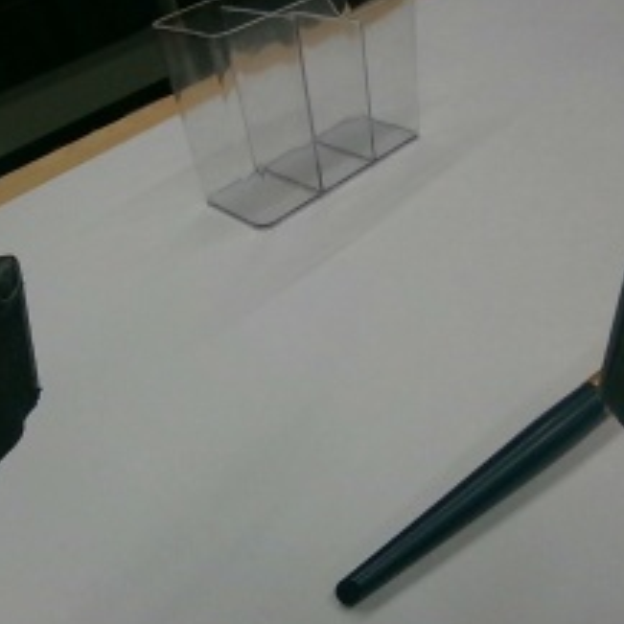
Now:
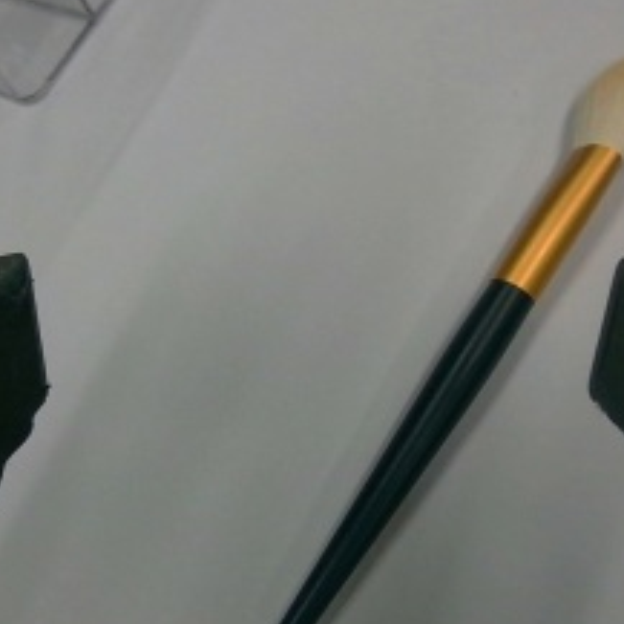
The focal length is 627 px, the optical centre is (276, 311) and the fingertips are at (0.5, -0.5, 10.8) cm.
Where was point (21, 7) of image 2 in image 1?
[273, 180]
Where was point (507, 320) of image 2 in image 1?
[588, 409]
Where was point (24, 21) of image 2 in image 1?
[272, 188]
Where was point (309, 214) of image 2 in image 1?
[443, 328]
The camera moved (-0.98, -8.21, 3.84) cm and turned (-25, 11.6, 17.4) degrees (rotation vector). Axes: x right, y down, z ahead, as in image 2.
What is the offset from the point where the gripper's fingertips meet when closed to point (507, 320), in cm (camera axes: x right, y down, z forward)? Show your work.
Same point in image 1: (588, 409)
Lens distortion: small
With the camera's turn undone = (588, 409) rotated by (25, -11.6, -17.4) degrees = (428, 57)
Parallax in y = 57 − 320 = -263 px
Pixels from centre = 57 − 311 = -254 px
Depth = (focal length × move down − pixels from centre × move ahead) ÷ parallax = (627 × (-8.21) − (-254) × 3.84) ÷ (-263) = (-5147.67 − (-975.36)) ÷ (-263) = -4172.31 ÷ (-263) = 15.9 cm
Right of the camera = (x − centre x) × depth ÷ focal length = (507 − 276) × 15.9 ÷ 627 = 5.9 cm
Down from the camera = (y − centre y) × depth ÷ focal length = (320 − 311) × 15.9 ÷ 627 = 0.2 cm
From the fingertips = (right, down, depth) − fingertips = (5.9, 0.2, 15.9) − (0.5, -0.5, 10.8) = (5.4, 0.7, 5.1) cm
If I closed now, would that point be between the fingertips? no
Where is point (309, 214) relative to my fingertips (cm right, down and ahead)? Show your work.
Same point in image 1: (443, 328)
Lens distortion: small
With the camera's turn undone = (443, 328) rotated by (25, -11.6, -17.4) degrees = (276, 10)
Parallax in y = 10 − 214 = -204 px
Pixels from centre = 10 − 311 = -301 px
Depth = (focal length × move down − pixels from centre × move ahead) ÷ parallax = (627 × (-8.21) − (-301) × 3.84) ÷ (-204) = (-5147.67 − (-1155.84)) ÷ (-204) = -3991.83 ÷ (-204) = 19.6 cm
Right of the camera = (x − centre x) × depth ÷ focal length = (309 − 276) × 19.6 ÷ 627 = 1.0 cm
Down from the camera = (y − centre y) × depth ÷ focal length = (214 − 311) × 19.6 ÷ 627 = -3.0 cm
From the fingertips = (right, down, depth) − fingertips = (1.0, -3.0, 19.6) − (0.5, -0.5, 10.8) = (0.5, -2.5, 8.8) cm
If I closed now, would that point be between the fingertips? no
